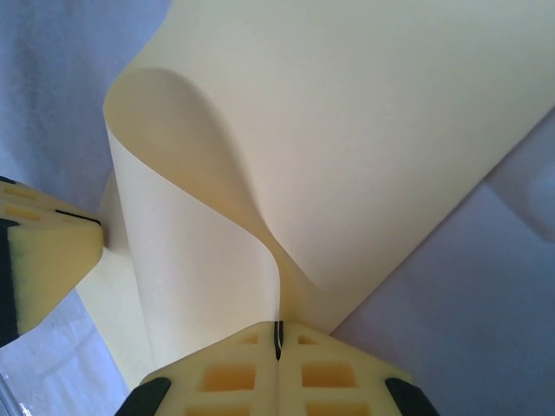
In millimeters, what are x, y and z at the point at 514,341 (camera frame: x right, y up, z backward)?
(46, -26, -66)

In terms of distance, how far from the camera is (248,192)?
0.093 metres

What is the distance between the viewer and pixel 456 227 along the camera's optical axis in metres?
0.069

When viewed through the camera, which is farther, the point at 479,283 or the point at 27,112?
the point at 27,112

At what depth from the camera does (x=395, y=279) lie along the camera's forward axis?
3.03 inches

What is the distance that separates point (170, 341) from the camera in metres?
0.120

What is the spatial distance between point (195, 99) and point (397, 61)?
0.056 metres

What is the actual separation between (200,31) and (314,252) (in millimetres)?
69

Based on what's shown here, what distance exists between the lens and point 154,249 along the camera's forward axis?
0.114 metres

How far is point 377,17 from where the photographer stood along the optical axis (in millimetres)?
70

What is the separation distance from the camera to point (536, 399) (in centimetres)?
6.6

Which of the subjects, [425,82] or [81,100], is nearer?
[425,82]

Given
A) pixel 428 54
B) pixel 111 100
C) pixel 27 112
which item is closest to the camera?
pixel 428 54

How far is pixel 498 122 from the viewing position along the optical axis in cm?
6.2

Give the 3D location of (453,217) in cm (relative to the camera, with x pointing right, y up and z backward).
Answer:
(3.6, -0.1, -6.8)

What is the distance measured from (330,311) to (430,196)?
0.124ft

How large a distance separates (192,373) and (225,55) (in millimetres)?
78

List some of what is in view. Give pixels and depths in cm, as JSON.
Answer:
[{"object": "loose curl", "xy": [199, 173], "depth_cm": 10.1}, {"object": "sheet", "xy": [363, 113], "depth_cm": 7.5}]
